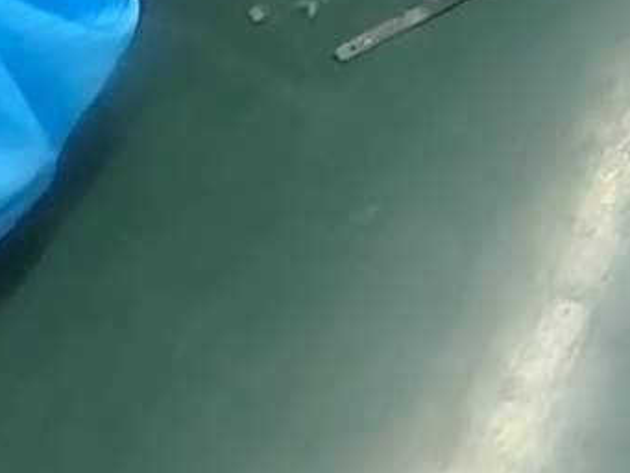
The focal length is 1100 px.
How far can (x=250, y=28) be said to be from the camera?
29.8 centimetres

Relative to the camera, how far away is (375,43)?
0.294 metres

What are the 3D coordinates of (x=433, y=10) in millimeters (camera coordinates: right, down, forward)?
(32, -62, 303)

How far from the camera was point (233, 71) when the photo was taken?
11.49 inches

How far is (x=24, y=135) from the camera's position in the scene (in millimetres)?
225

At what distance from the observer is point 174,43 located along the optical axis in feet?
0.969

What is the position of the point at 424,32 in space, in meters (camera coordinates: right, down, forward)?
(0.029, -0.055, 0.299)

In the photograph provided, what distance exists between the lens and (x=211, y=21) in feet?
0.980

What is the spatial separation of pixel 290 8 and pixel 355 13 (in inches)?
0.70

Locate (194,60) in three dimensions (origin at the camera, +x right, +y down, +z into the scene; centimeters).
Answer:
(-3.2, -4.7, 29.3)

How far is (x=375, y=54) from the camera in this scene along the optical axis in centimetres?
29.3

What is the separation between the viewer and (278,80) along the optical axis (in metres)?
0.290

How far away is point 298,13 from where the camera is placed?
30.0 centimetres
